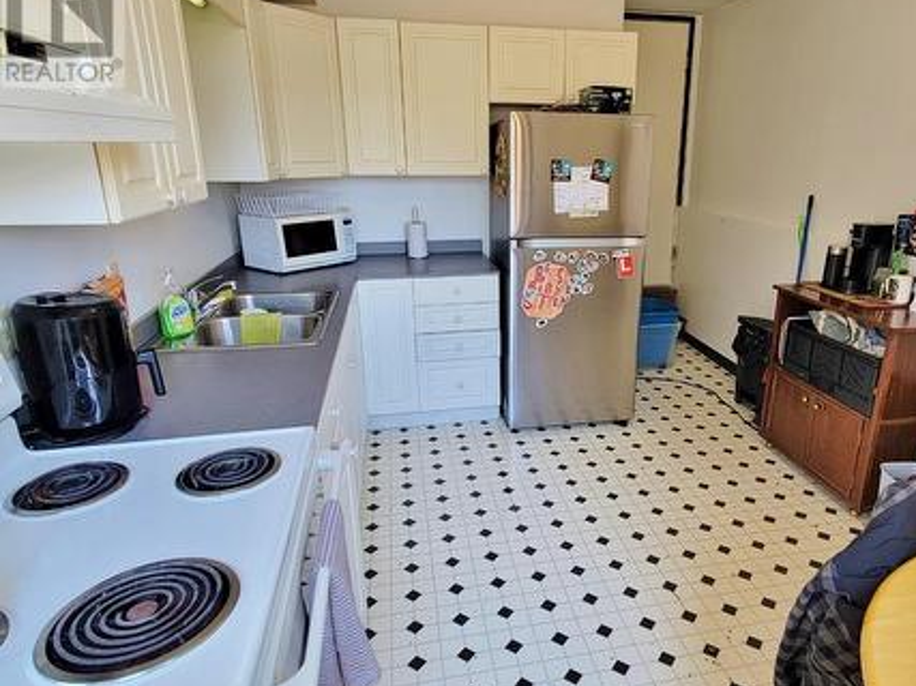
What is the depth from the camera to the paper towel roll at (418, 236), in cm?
351.4
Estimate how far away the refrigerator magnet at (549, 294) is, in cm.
306.6
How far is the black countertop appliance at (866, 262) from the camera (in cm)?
278.1
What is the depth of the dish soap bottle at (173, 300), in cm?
211.3
